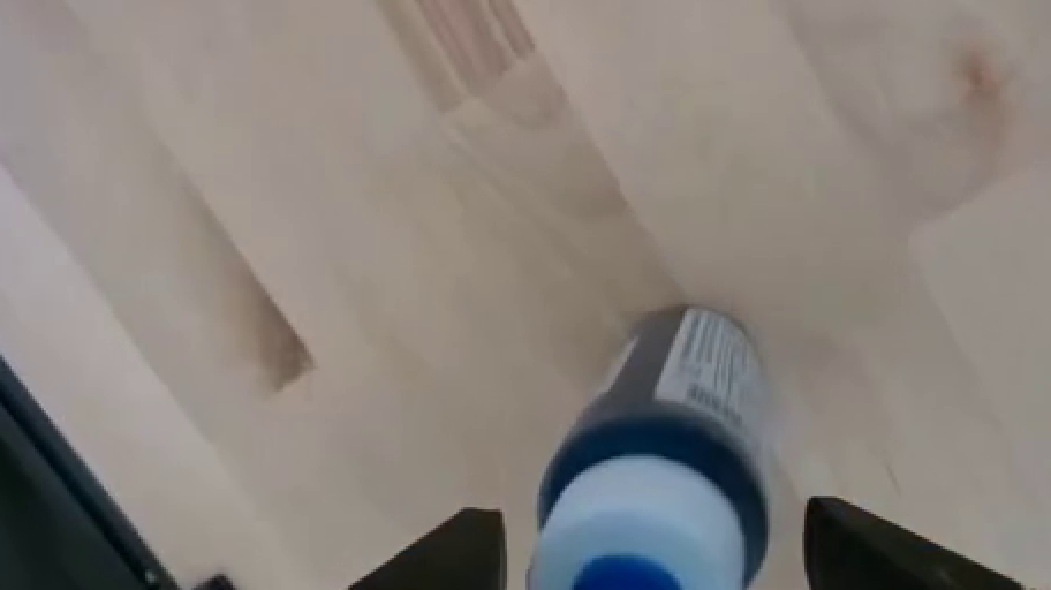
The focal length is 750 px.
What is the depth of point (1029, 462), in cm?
16.3
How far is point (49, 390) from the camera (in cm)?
21.6
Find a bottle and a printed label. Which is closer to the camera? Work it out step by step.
Bottle: pixel (653, 501), depth ≈ 8.0 cm
Printed label: pixel (713, 372), depth ≈ 12.3 cm
Compare the depths: 8.0 < 12.3
Closer: bottle
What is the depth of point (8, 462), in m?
0.224
